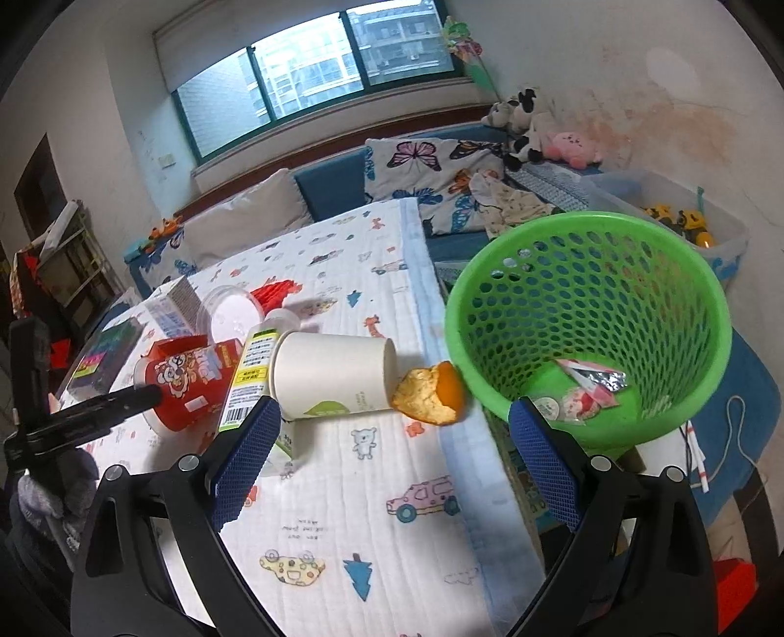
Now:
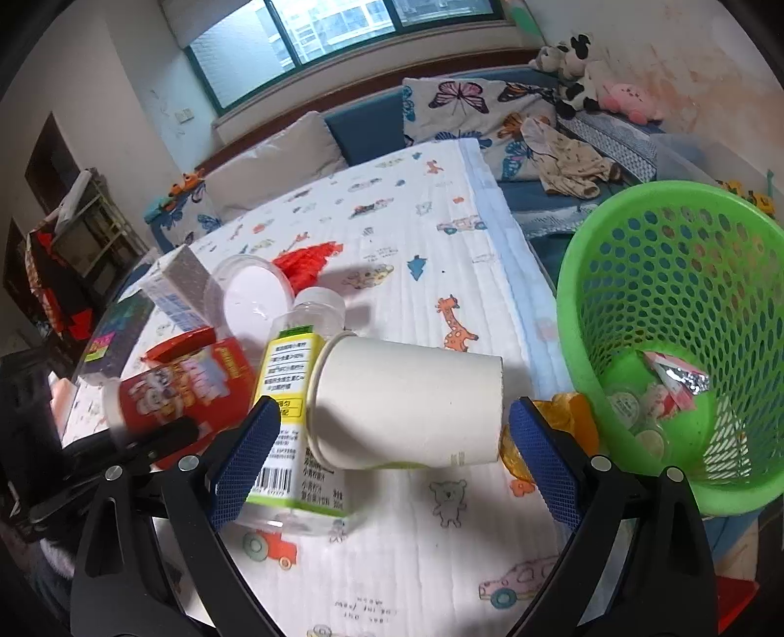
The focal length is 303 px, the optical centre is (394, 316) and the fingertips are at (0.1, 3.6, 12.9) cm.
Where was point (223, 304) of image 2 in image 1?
[210, 324]
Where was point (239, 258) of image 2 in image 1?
[224, 289]
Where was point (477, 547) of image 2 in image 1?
[384, 473]
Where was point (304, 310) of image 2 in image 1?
[271, 321]
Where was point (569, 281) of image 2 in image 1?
[456, 296]
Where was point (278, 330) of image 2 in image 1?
[253, 334]
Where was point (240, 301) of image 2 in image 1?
[224, 321]
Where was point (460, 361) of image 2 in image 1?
[361, 338]
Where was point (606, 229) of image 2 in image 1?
[496, 258]
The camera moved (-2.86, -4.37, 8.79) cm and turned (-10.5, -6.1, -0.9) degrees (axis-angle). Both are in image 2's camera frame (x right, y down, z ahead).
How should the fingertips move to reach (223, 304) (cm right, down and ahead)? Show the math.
Same point in image 1: (210, 324)
Lens distortion: large, but it has little effect on this depth
Without the rotation = (210, 324) rotated by (10.5, 6.1, 0.9) degrees = (250, 267)
Parallax in y = 267 - 304 = -37 px
Pixels from centre = 267 - 316 = -49 px
Depth = (focal length × move down - pixels from centre × move ahead) / parallax = (303 × (-4.37) - (-49) × 8.79) / (-37) = (-1324.11 - (-430.71)) / (-37) = -893.4 / (-37) = 24.1 cm
Right of the camera ≈ -15.4 cm
Down from the camera ≈ -1.1 cm
Offset = (right, down, depth) - fingertips = (-15.4, -1.1, 24.1) - (0.1, 3.6, 12.9) = (-15.5, -4.7, 11.2) cm
Between the fingers? no
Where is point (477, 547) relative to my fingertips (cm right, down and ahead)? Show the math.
Same point in image 1: (384, 473)
Lens distortion: too large to triangulate
Depth ≈ 11.3 cm
Right of the camera ≈ 4.1 cm
Down from the camera ≈ 11.4 cm
Offset = (right, down, depth) - fingertips = (4.1, 11.4, 11.3) - (0.1, 3.6, 12.9) = (4.0, 7.8, -1.6) cm
Between the fingers? no
